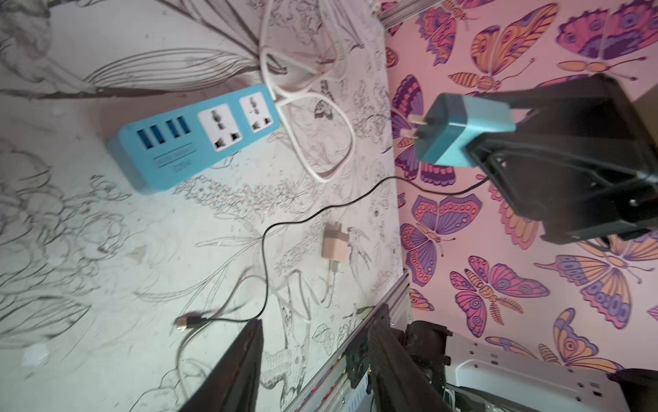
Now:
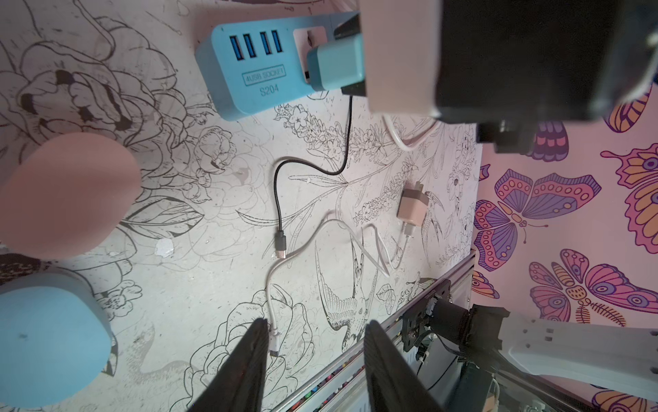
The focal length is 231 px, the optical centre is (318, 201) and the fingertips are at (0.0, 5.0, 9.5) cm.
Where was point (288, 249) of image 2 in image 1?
[202, 317]
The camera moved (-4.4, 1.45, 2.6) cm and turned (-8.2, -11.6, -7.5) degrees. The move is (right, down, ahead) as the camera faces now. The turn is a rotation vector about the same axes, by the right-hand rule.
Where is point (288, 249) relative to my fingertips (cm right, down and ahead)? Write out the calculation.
In image 1: (202, 317)
Lens distortion: small
With the camera's turn undone = (202, 317) rotated by (8.2, 11.6, 7.5) degrees = (250, 260)
Shift in x = 250 - 288 = -38 px
Pixels from centre = 250 - 318 = -68 px
Depth = (focal length * move right - pixels from centre * move ahead) / shift = (231 * (-4.4) - (-68) * 2.6) / (-38) = (-1016.4 - (-176.8)) / (-38) = -839.6 / (-38) = 22.1 cm
Right of the camera ~ -2.8 cm
Down from the camera ~ 4.3 cm
From the fingertips = (right, down, depth) - fingertips = (-2.8, 4.3, 22.1) - (0.0, 5.0, 9.5) = (-2.8, -0.7, 12.6) cm
Is that point where the fingertips would close? no
